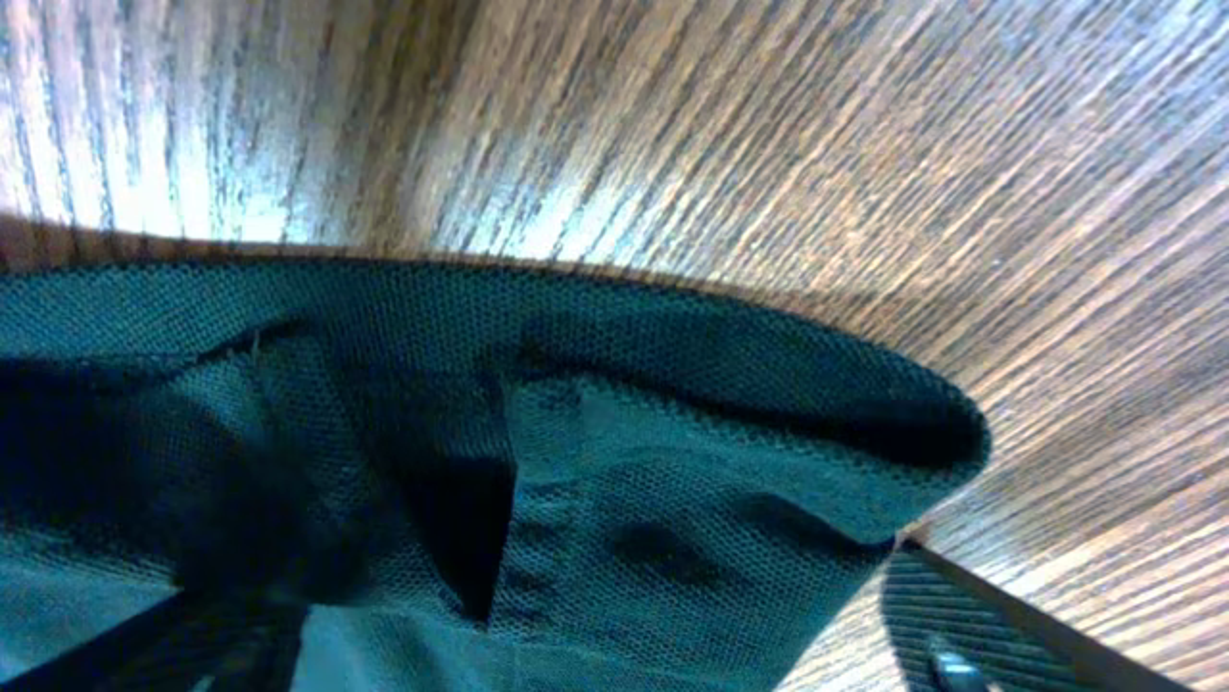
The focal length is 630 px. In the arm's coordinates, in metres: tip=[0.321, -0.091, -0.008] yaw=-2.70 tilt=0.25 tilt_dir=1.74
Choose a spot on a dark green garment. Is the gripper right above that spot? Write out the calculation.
Dark green garment: pixel (578, 479)
Spot straight below the gripper: (606, 573)
Error right in the image ≈ -0.004 m
Error up in the image ≈ 0.022 m
Image right, in the arm's axes = (cos(yaw), sin(yaw)) = (cos(-2.70), sin(-2.70)) = (-0.904, -0.427)
Image up, in the arm's axes = (-sin(yaw), cos(yaw)) = (0.427, -0.904)
Move = error right · image right + error up · image up = -0.004 · (-0.904, -0.427) + 0.022 · (0.427, -0.904) = (0.013, -0.018) m
Target = tip + move = (0.321, -0.091) + (0.013, -0.018) = (0.334, -0.109) m
Length of the move = √(0.013² + (-0.018)²) = 0.022 m
Lined up (within 0.02 m)? 0.022 ≥ 0.02, so no
